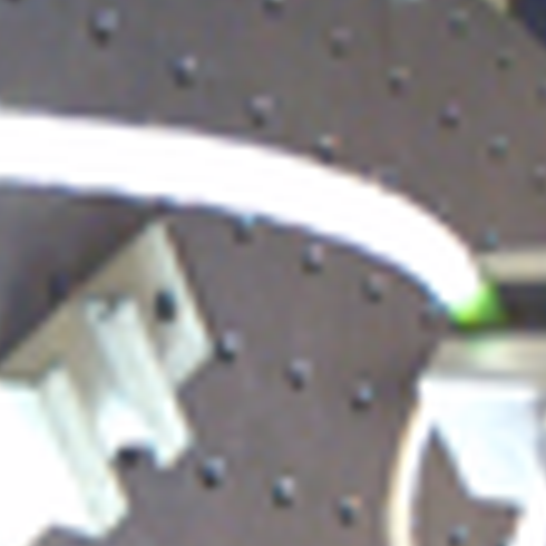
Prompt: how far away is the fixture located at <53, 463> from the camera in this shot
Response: 0.212 m

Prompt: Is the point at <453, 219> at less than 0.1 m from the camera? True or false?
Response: false

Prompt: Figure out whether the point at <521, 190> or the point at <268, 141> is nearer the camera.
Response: the point at <268, 141>

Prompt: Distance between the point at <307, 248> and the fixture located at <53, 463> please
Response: 0.098 m

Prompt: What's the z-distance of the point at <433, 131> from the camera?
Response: 0.320 m

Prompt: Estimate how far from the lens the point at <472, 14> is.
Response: 0.335 m

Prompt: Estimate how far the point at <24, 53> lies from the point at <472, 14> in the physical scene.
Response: 0.163 m

